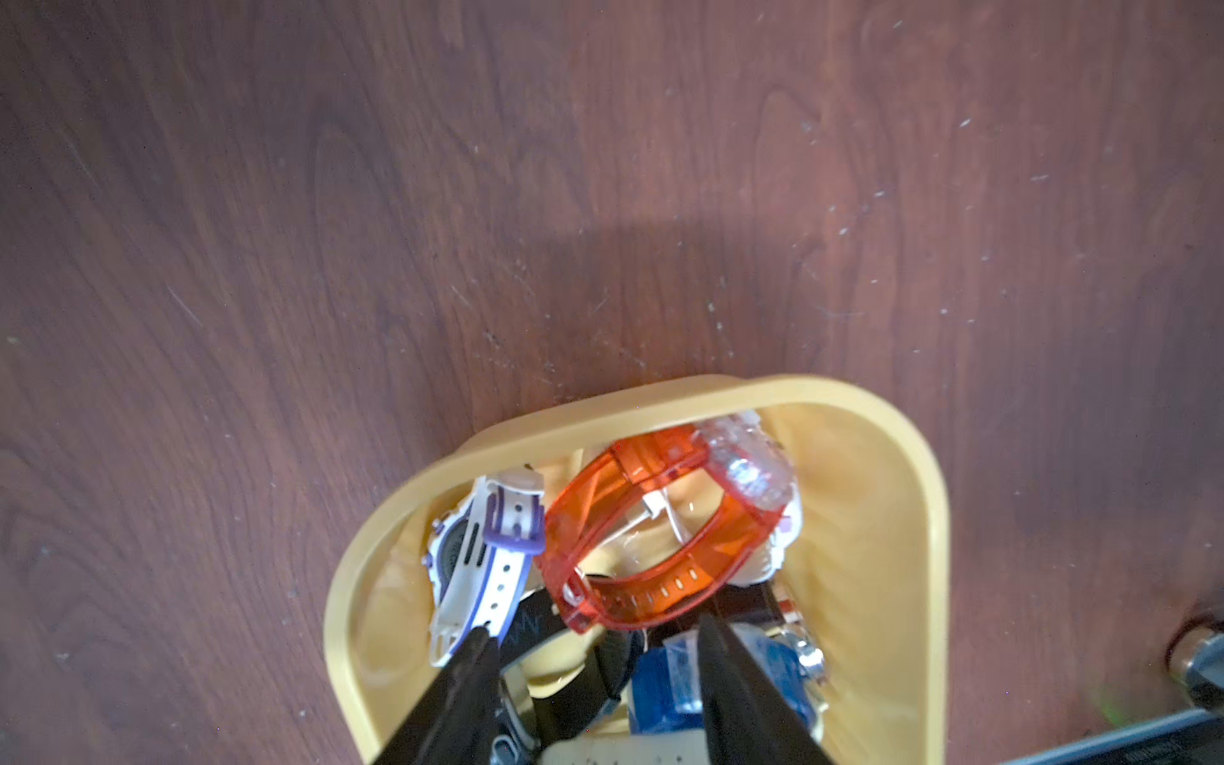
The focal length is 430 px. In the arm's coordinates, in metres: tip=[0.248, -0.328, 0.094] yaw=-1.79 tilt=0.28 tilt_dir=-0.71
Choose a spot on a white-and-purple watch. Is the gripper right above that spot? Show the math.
White-and-purple watch: at (488, 562)
Where the gripper would land: (588, 536)
Offset right in the picture: about -0.029 m
Offset up in the picture: about -0.001 m
Picture right, in the arm's axes = (cos(yaw), sin(yaw)) = (cos(-1.79), sin(-1.79)) = (-0.217, -0.976)
Picture up, in the arm's axes = (-sin(yaw), cos(yaw)) = (0.976, -0.217)
Move = offset right * picture right + offset up * picture up = -0.029 * (-0.217, -0.976) + (-0.001) * (0.976, -0.217) = (0.005, 0.029) m
Target = tip + move = (0.248, -0.328) + (0.005, 0.029) = (0.253, -0.299) m
Length of the move = sqrt(0.005^2 + 0.029^2) = 0.029 m
Lined up (within 0.02 m)? 0.029 >= 0.02, so no
